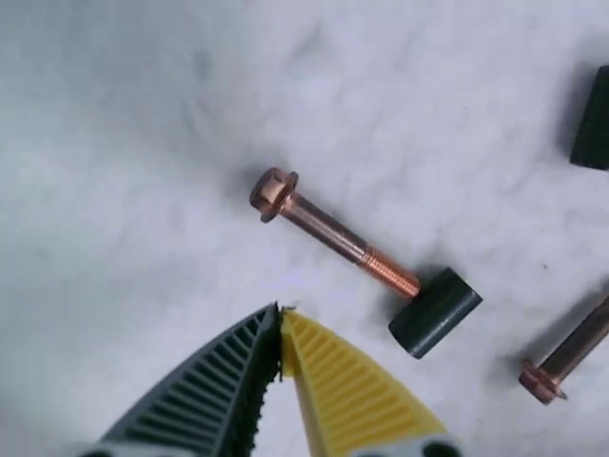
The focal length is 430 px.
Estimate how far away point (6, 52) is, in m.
0.139
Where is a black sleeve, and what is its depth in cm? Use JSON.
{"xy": [436, 311], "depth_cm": 16.3}
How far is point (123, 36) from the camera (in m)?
0.141
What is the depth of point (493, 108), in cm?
15.6
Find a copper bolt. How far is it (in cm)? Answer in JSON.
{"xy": [328, 230], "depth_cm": 15.6}
